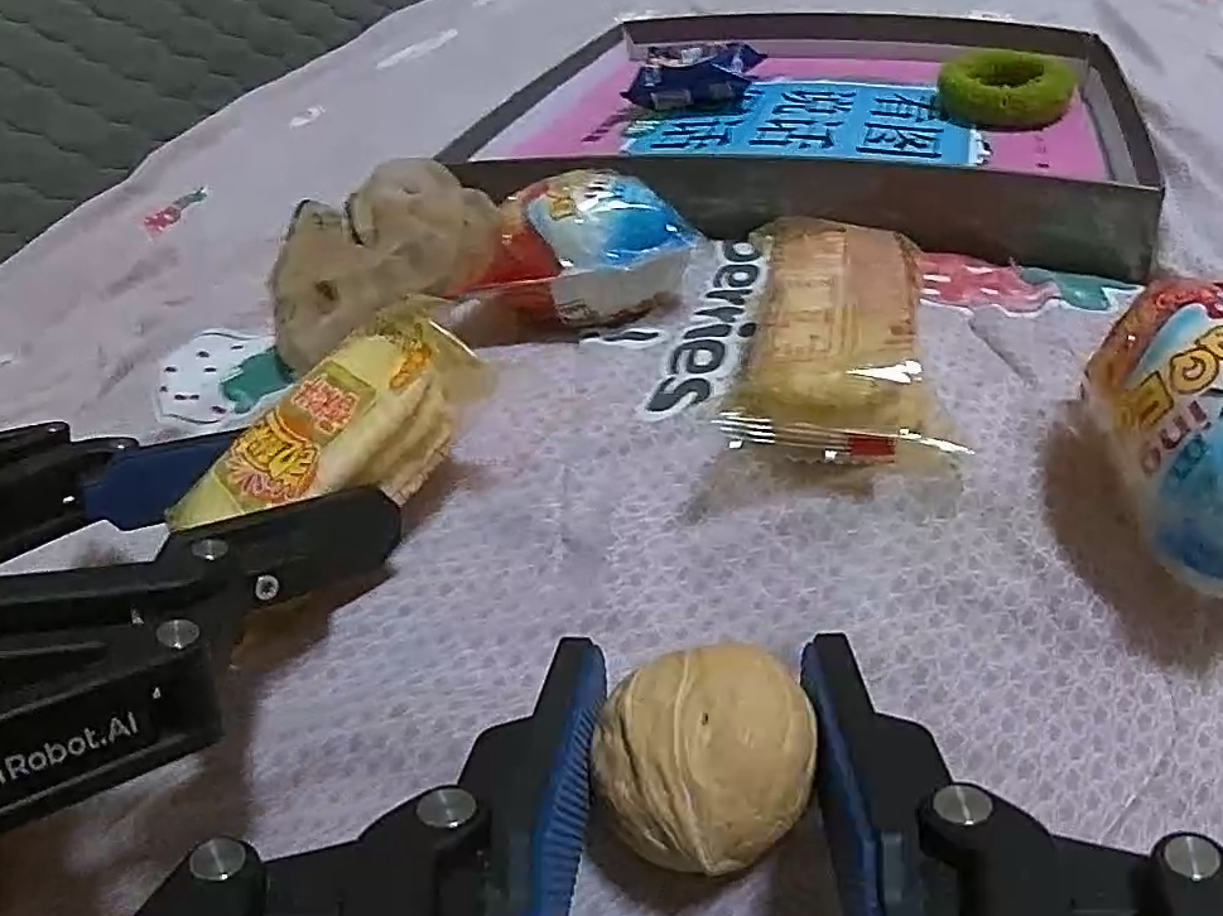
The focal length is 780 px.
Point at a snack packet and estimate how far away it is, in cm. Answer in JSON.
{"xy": [591, 251], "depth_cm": 22.5}
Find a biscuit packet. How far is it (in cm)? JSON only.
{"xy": [829, 382], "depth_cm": 16.4}
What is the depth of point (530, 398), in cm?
21.8
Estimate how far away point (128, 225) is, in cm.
40.1
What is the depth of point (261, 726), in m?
0.140
